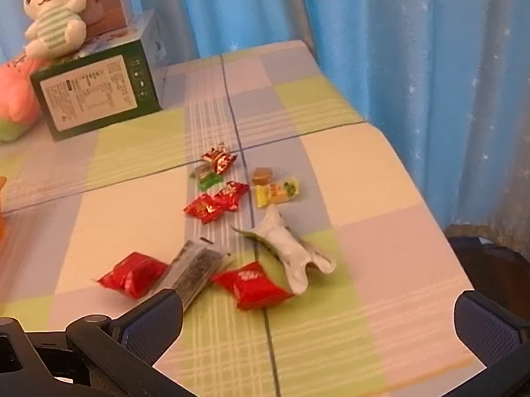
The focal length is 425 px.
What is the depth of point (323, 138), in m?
0.528
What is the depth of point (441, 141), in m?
1.075
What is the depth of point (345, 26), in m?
0.899
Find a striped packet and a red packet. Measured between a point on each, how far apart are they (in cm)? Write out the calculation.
Striped packet: at (195, 267), depth ≈ 35.2 cm
Red packet: at (251, 284), depth ≈ 32.4 cm
Gap across the image ≈ 5.5 cm
Depth gap = 35.2 - 32.4 = 2.8 cm
Straight-line distance = √(gap across the image² + depth gap²) = √(5.5² + 2.8²) = 6.2 cm
